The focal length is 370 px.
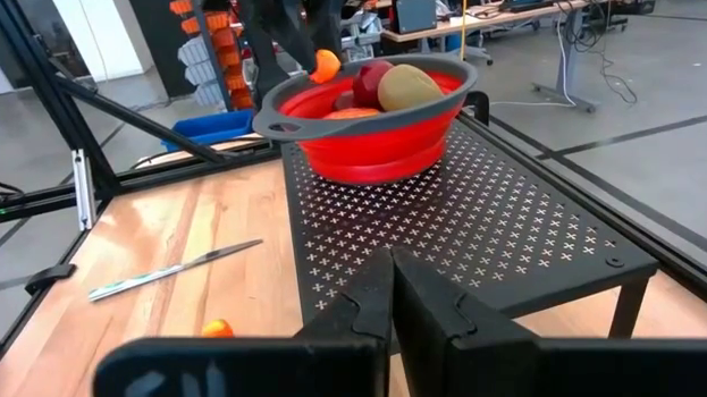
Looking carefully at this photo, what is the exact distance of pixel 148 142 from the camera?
3.230m

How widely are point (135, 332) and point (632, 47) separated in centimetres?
498.5

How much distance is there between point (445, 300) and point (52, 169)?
3.848 m

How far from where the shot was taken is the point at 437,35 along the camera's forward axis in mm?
2176

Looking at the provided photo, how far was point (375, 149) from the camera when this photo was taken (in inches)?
11.66

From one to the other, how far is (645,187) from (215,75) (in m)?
2.702

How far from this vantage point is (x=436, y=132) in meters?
0.306

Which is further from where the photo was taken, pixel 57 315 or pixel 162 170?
pixel 162 170

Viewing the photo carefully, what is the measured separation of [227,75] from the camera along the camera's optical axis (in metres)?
2.575

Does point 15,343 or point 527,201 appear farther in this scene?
point 15,343

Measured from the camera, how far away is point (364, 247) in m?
0.273

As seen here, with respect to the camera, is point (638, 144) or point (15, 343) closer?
point (15, 343)

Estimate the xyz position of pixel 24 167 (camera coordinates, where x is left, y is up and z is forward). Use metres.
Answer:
(2.826, 0.268, 3.095)

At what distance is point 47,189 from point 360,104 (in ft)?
2.455

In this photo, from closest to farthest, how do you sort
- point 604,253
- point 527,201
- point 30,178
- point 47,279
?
point 604,253, point 527,201, point 47,279, point 30,178

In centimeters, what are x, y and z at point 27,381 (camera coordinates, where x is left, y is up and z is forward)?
(34.2, -19.3, 38.0)

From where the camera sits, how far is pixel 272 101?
1.148 feet

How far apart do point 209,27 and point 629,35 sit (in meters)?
4.558

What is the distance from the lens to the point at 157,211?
0.649 meters

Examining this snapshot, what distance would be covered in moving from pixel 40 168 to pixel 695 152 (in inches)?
183.72

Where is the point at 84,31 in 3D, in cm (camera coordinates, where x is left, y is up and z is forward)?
(318.9, 198.4, 428.0)

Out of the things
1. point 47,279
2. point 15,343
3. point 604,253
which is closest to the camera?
point 604,253

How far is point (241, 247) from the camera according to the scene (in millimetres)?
521
